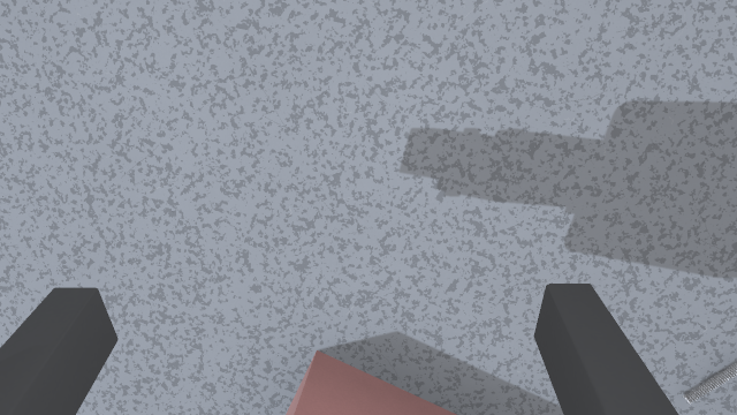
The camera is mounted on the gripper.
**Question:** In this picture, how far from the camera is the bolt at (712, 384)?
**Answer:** About 0.195 m.

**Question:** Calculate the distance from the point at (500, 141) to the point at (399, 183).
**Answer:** About 0.042 m.

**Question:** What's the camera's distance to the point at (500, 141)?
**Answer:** About 0.186 m.

